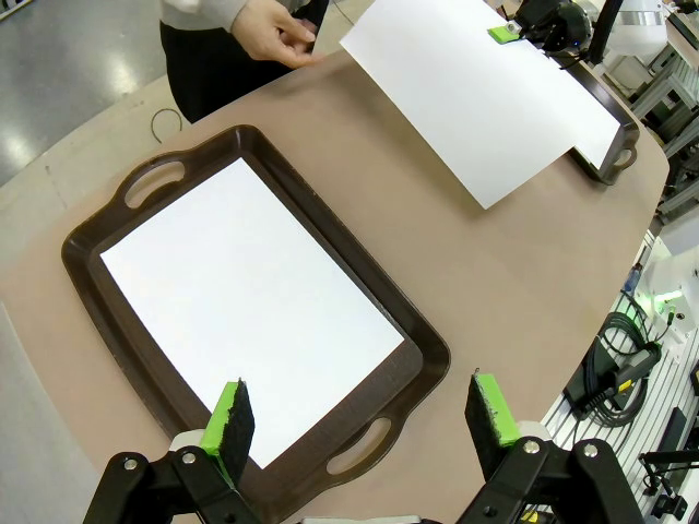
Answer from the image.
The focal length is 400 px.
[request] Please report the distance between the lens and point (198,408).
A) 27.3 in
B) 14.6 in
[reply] B
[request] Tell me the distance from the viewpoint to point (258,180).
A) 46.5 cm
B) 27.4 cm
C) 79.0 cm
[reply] A
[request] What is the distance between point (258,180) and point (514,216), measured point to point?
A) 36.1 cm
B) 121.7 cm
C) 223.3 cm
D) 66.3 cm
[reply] A
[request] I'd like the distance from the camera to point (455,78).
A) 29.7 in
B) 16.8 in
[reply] B
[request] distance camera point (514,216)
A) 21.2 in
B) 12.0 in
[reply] A
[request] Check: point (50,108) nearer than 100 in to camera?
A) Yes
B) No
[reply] A
